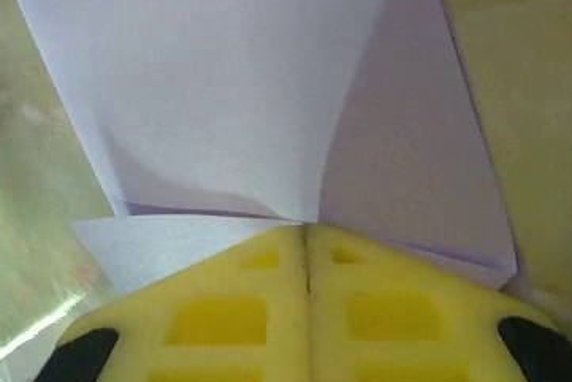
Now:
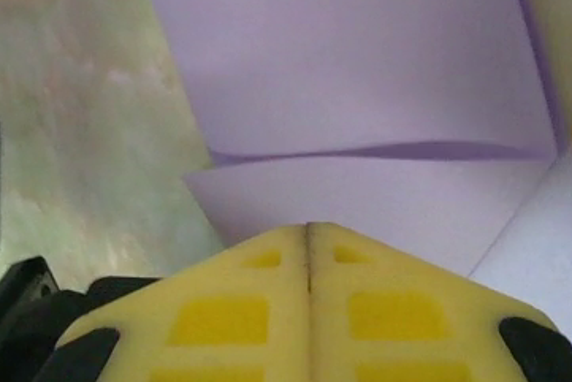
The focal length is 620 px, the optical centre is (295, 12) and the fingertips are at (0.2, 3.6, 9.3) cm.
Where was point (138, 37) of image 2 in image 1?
[41, 73]
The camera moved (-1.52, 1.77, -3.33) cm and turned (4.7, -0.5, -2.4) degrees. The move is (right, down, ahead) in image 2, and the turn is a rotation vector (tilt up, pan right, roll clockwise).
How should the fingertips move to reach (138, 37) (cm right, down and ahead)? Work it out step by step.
Same point in image 1: (41, 73)
Lens distortion: small
Without the rotation = (41, 73) rotated by (-4.7, 0.5, 2.4) degrees = (41, 114)
Disparity in x = 41 - 138 = -97 px
Pixels from centre = 41 - 295 = -254 px
Depth = (focal length * move right - pixels from centre * move ahead) / disparity = (620 * (-1.52) - (-254) * (-3.33)) / (-97) = (-942.4 - 845.82) / (-97) = -1788.22 / (-97) = 18.4 cm
Right of the camera = (x - centre x) * depth / focal length = (138 - 295) * 18.4 / 620 = -4.7 cm
Down from the camera = (y - centre y) * depth / focal length = (37 - 12) * 18.4 / 620 = 0.7 cm
From the fingertips = (right, down, depth) - fingertips = (-4.7, 0.7, 18.4) - (0.2, 3.6, 9.3) = (-4.9, -2.9, 9.1) cm
Between the fingers? no
